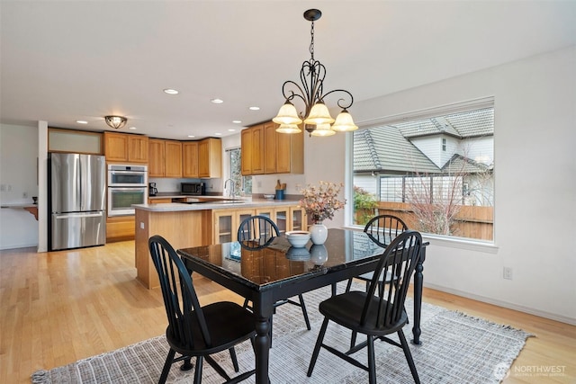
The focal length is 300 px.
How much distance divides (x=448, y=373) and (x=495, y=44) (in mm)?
2429

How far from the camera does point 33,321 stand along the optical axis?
2.53 metres

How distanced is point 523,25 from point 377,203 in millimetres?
2296

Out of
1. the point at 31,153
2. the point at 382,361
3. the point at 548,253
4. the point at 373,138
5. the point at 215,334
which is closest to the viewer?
the point at 215,334

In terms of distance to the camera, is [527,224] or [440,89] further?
[440,89]

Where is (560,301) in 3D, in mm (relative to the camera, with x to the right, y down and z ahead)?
(2270, 915, 2518)

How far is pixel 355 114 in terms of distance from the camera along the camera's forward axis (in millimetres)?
4027

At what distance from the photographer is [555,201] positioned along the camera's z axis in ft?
8.25

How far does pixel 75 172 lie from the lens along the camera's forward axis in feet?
17.4

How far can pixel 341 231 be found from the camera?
106 inches

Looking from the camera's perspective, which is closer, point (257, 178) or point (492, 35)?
point (492, 35)

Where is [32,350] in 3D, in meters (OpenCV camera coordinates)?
(-1.77, 1.10, 2.10)

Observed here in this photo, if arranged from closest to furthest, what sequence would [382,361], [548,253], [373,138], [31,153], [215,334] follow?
1. [215,334]
2. [382,361]
3. [548,253]
4. [373,138]
5. [31,153]

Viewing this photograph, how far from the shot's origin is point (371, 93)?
3586 millimetres

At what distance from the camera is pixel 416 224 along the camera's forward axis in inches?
141

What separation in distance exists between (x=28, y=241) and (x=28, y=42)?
15.8ft

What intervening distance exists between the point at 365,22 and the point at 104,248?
5.49 meters

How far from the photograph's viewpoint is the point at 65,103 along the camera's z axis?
398 centimetres

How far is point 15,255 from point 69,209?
1.00 metres

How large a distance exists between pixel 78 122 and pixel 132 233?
2282mm

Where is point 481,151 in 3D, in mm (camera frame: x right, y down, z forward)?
(1959, -409, 3051)

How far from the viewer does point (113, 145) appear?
5.84m

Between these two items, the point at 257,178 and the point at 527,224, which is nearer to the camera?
the point at 527,224
